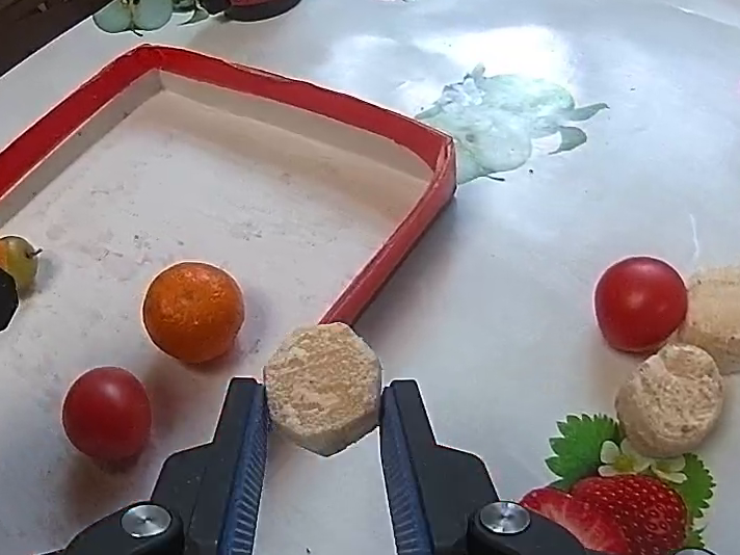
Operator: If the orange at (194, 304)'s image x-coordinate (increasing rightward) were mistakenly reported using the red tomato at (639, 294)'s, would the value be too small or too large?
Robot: too large
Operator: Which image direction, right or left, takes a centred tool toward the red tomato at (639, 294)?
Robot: right
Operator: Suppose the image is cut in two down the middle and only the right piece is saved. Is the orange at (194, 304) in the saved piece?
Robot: no
